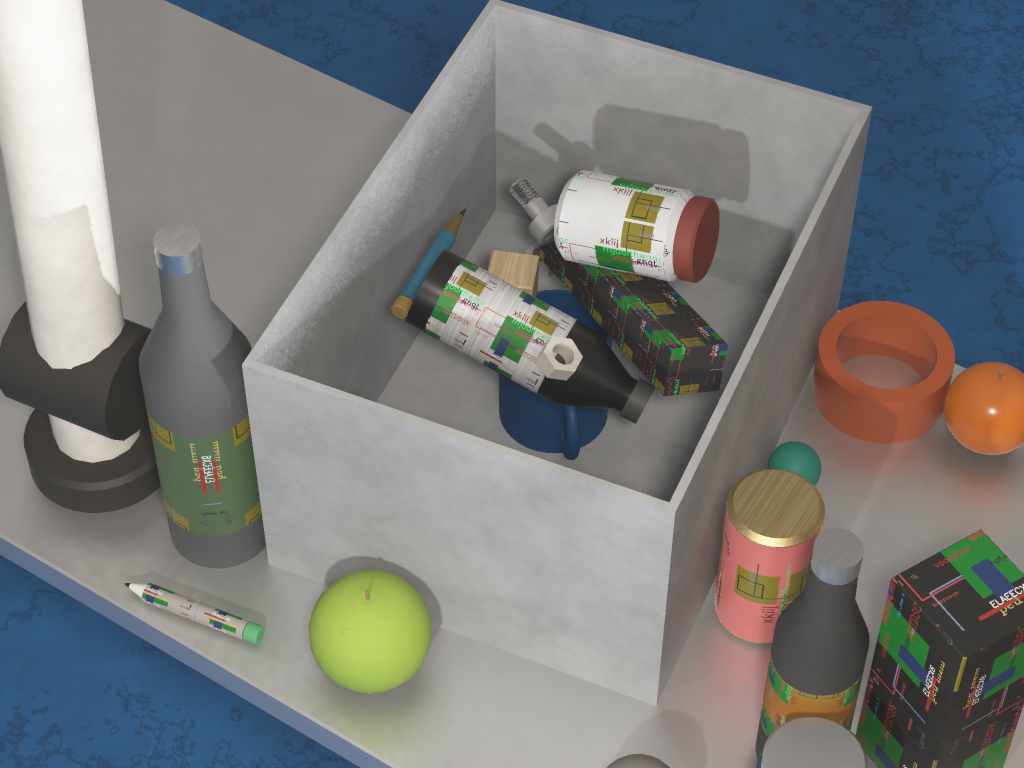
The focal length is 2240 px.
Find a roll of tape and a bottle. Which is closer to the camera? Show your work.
Roll of tape: at (892, 340), depth ≈ 173.3 cm
Bottle: at (519, 337), depth ≈ 155.5 cm
Comparison: 155.5 < 173.3
Closer: bottle
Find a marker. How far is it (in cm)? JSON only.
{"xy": [199, 612], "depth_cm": 157.3}
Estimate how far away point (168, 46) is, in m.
1.982
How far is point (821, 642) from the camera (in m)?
1.381
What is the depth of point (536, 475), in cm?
140.4
